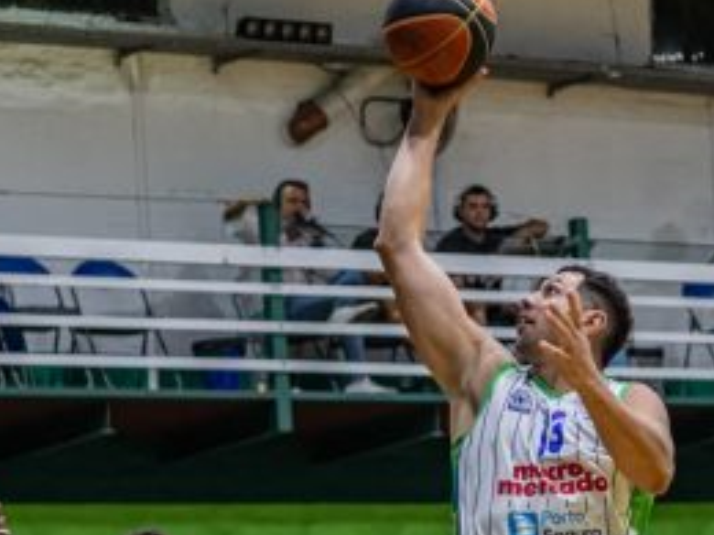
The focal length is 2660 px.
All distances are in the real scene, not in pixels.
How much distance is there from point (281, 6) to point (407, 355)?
132 inches

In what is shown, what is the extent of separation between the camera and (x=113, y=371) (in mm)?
19486

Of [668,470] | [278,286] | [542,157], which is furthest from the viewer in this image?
[542,157]

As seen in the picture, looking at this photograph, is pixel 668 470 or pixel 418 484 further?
pixel 418 484

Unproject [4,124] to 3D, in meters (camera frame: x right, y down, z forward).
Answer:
(-2.71, -1.10, 20.68)

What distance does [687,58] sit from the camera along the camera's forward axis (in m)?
23.3

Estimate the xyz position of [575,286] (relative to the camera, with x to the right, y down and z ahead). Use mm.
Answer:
(683, 60, 8313)

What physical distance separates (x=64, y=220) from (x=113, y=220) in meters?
0.40

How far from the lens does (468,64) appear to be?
8.37 m

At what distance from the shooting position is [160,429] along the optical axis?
774 inches

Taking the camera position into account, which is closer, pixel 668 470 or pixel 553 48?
pixel 668 470

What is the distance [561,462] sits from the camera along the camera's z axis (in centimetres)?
816

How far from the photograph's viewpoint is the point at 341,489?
20699 mm

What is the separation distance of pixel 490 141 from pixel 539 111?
1.95 feet

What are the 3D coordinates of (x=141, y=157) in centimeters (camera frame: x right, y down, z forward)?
(-169, -86, 2110)

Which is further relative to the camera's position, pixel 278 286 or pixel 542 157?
pixel 542 157

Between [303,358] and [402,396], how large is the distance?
78 cm

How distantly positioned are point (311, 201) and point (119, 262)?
289cm

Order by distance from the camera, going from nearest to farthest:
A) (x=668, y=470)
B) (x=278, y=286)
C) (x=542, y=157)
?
1. (x=668, y=470)
2. (x=278, y=286)
3. (x=542, y=157)

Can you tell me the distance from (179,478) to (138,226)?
2010 mm

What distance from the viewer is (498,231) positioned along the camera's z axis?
66.2 ft

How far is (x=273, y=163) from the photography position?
21518mm

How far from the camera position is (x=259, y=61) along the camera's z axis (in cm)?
2165
